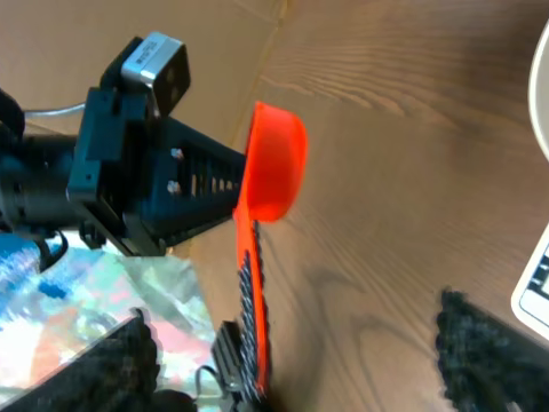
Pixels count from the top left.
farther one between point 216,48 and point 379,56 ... Point 216,48.
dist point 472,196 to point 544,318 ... 11.1 cm.
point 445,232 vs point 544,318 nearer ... Point 544,318.
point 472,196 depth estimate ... 30.1 cm.
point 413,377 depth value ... 30.5 cm.
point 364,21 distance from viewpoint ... 51.7 cm.
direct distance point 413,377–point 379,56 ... 36.9 cm.
